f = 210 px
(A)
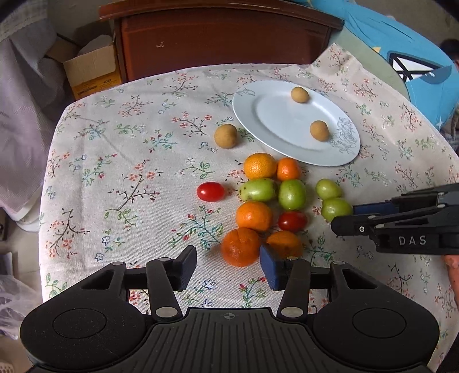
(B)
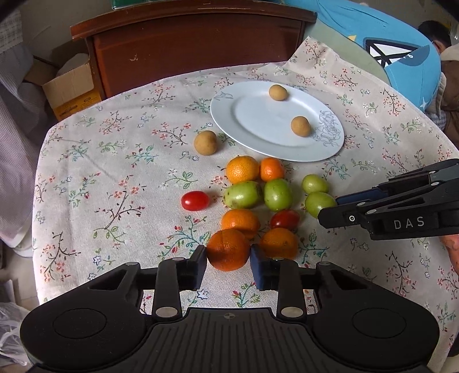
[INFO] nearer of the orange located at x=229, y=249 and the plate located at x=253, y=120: the orange
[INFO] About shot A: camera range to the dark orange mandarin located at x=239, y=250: 163 mm
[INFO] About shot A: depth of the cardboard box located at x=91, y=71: 346 mm
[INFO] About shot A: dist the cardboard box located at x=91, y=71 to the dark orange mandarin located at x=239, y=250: 492 mm
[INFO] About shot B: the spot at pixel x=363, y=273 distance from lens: 173 mm
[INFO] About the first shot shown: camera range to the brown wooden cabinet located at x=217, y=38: 308 mm
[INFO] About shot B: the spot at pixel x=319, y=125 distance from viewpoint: 303 mm
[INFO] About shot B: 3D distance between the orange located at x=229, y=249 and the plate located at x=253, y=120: 211 mm
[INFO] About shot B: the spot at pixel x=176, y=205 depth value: 210 mm
